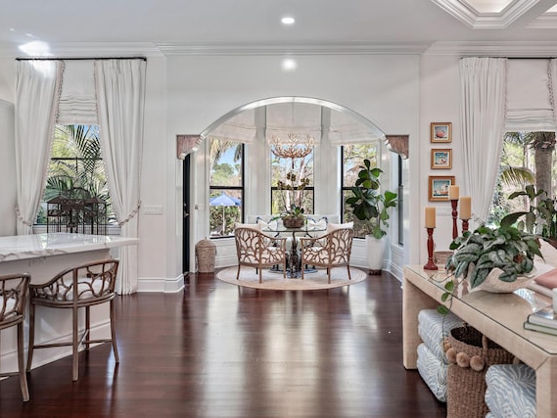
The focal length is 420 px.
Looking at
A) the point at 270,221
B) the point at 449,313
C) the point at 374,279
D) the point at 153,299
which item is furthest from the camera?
the point at 270,221

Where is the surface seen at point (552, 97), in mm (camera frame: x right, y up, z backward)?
(3661, 1490, -5473)

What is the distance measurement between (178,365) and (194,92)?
3773 mm

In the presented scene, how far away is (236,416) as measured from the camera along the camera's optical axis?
7.95ft

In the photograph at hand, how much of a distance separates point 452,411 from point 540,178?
5166 mm

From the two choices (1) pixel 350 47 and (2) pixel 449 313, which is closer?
(2) pixel 449 313

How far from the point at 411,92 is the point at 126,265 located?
14.7ft

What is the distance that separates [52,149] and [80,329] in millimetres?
3414

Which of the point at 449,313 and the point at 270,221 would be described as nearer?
the point at 449,313

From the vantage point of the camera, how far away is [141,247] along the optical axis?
578 centimetres

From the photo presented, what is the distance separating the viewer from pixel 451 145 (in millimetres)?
5589

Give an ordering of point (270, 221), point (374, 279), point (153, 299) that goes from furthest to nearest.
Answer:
1. point (270, 221)
2. point (374, 279)
3. point (153, 299)

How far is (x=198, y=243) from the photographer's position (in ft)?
24.3

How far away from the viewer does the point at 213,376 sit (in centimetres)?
298

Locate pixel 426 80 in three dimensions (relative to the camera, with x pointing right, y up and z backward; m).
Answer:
(2.01, 1.74, -5.60)

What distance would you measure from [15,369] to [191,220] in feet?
14.8

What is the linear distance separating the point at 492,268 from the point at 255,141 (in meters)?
7.01

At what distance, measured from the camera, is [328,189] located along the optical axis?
848cm

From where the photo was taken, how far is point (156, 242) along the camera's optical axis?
18.9 feet

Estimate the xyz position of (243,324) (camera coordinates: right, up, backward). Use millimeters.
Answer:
(-354, -1166, -4208)

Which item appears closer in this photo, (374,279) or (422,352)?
(422,352)

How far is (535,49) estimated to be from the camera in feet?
18.0

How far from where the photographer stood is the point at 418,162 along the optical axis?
5.61 m
